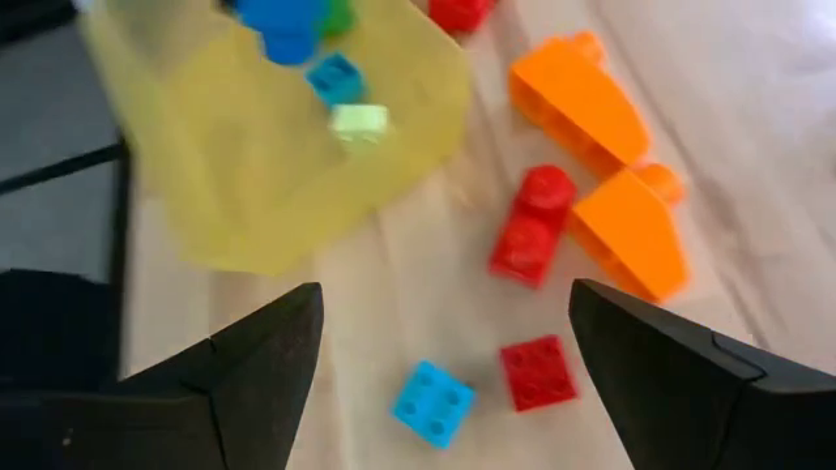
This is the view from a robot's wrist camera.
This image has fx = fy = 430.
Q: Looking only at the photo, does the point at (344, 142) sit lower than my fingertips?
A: No.
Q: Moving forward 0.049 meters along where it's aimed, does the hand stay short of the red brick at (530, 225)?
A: Yes.
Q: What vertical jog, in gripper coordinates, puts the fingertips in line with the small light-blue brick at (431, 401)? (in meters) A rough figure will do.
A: Down by 0.10 meters.
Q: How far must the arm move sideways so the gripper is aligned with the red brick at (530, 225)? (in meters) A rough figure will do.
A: Right by 0.05 meters.
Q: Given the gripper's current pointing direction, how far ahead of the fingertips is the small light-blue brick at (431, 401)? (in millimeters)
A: 74 millimeters.
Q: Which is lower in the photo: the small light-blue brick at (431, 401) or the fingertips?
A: The small light-blue brick at (431, 401).
